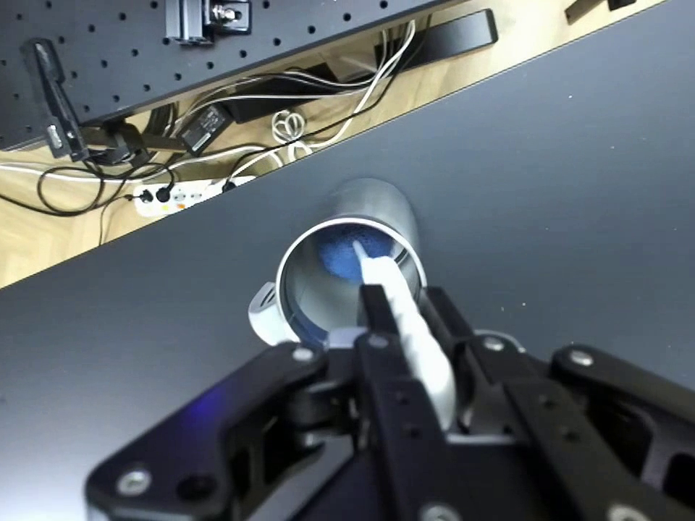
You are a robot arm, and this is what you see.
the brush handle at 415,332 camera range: 15cm.
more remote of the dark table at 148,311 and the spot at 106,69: The dark table at 148,311.
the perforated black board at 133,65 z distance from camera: 44cm.
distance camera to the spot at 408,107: 120cm.
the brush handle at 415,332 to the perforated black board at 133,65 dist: 41cm.
